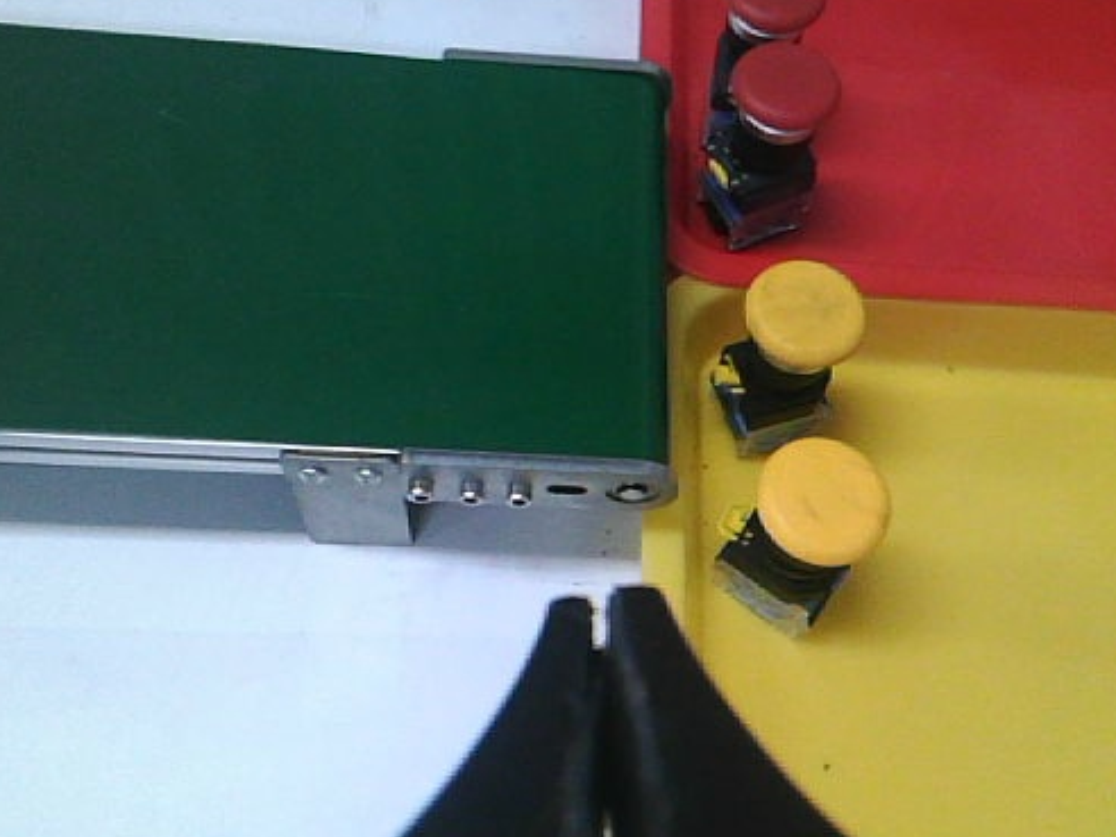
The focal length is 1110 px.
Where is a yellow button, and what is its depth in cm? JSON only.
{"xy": [824, 509], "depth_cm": 30.9}
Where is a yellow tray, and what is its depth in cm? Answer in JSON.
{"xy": [1055, 706], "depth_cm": 36.3}
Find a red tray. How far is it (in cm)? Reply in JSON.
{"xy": [1076, 48], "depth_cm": 50.5}
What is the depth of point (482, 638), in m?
0.364
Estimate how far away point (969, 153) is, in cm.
47.1
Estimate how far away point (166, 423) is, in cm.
31.5
